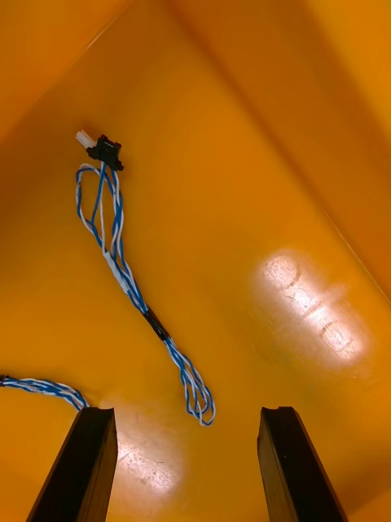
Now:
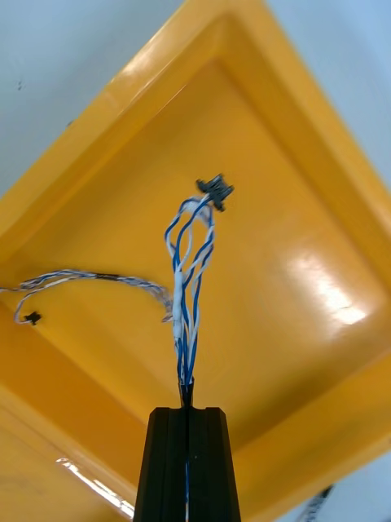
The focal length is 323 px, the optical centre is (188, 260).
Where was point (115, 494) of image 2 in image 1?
out of view
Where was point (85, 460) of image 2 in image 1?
out of view
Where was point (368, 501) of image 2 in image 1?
out of view
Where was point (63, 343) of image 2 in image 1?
out of view
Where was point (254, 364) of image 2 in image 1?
[241, 487]
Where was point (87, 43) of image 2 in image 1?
out of view
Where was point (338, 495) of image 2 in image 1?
out of view
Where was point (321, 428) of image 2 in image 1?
out of view
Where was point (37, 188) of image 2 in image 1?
out of view
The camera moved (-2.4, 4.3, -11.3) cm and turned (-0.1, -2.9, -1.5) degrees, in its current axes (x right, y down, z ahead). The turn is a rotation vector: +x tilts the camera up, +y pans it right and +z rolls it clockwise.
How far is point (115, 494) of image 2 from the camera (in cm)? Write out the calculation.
In image 1: out of view, so can't triangulate
Depth by eye ≈ 27.0 cm
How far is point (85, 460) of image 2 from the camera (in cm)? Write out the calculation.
In image 1: out of view, so can't triangulate
Depth by eye ≈ 25.9 cm
